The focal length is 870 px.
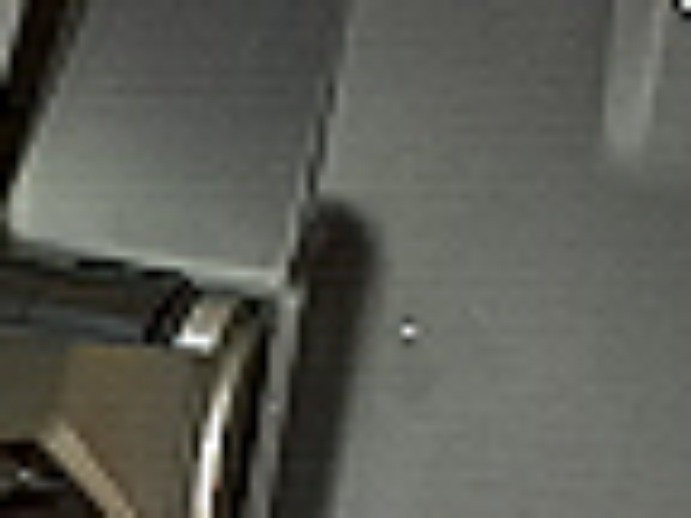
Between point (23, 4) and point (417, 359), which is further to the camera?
point (23, 4)

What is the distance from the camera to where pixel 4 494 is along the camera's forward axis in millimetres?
241

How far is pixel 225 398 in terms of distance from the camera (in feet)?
1.136

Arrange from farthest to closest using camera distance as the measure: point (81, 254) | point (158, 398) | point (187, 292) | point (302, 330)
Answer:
point (81, 254) → point (302, 330) → point (187, 292) → point (158, 398)

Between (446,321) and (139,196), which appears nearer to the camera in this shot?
(446,321)

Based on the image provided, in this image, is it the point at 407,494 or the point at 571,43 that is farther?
the point at 571,43

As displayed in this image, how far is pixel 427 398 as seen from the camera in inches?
15.65

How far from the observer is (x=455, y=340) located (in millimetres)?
404

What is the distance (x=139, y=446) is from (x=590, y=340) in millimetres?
212

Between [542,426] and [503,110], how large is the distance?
0.146 metres

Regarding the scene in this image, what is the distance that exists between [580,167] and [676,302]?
71mm

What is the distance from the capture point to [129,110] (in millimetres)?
488

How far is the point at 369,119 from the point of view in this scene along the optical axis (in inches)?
16.86

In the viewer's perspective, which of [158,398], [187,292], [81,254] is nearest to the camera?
[158,398]

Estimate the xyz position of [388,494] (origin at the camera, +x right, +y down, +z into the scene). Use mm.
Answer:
(17, 102, 387)

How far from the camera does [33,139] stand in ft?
1.606

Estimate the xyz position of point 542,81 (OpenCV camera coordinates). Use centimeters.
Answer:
(9.0, -8.4, 42.9)

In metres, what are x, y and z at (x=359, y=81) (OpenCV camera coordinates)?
(0.006, -0.087, 0.433)

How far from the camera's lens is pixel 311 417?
39.3 centimetres

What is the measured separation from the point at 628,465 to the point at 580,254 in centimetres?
9.2

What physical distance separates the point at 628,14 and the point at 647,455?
0.658 ft

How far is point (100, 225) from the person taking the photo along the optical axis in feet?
1.534

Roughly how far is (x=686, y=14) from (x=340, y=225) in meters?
0.183
